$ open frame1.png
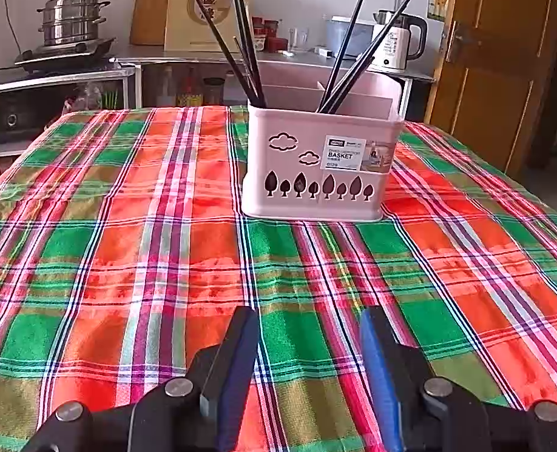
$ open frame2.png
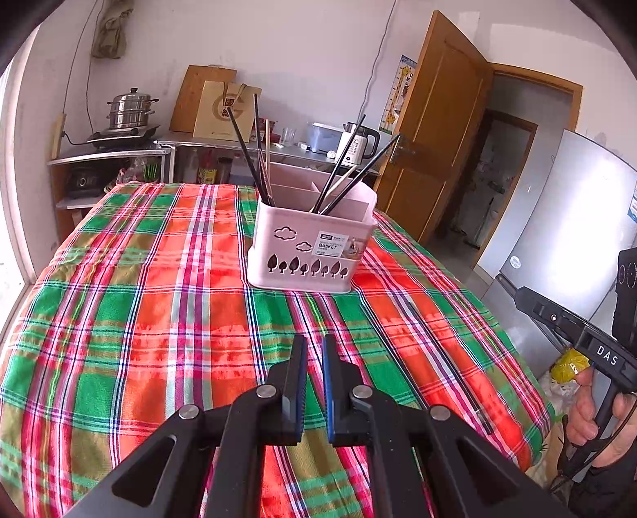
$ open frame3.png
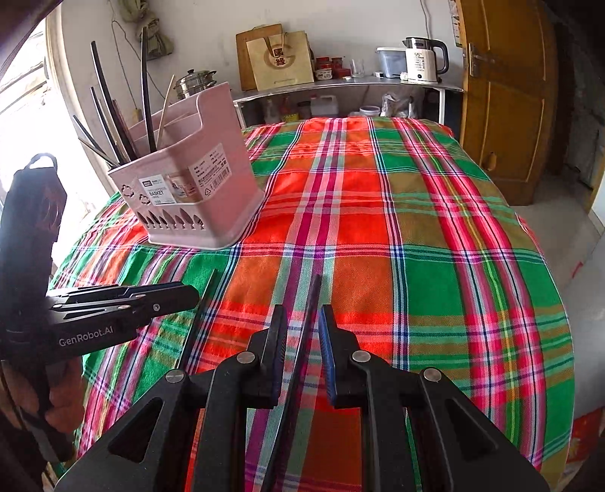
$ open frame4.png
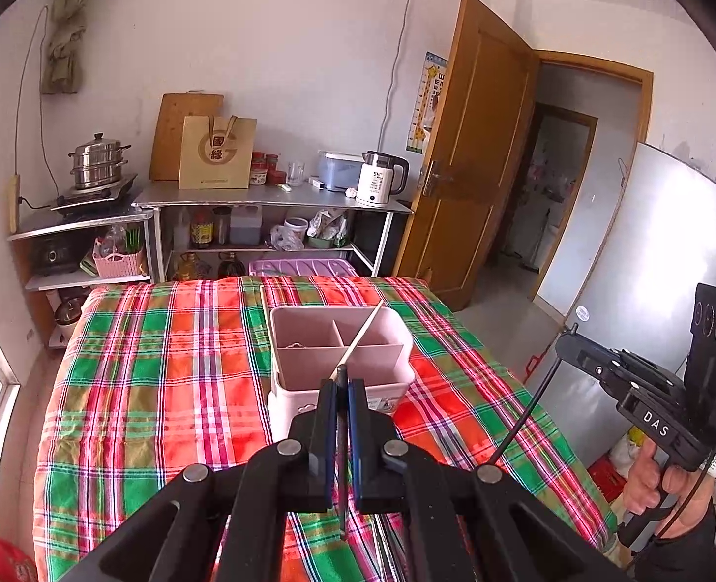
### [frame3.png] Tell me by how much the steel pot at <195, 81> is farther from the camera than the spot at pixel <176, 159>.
Approx. 32.2 in

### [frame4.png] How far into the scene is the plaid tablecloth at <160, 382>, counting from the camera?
Approx. 13.2 in

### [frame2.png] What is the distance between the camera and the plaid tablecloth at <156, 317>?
Approx. 8.7 in

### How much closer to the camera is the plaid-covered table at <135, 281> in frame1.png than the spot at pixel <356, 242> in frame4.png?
56.5 in

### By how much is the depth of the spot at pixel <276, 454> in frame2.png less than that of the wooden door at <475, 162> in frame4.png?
51.1 in

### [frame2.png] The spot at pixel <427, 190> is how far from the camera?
Approx. 65.3 in

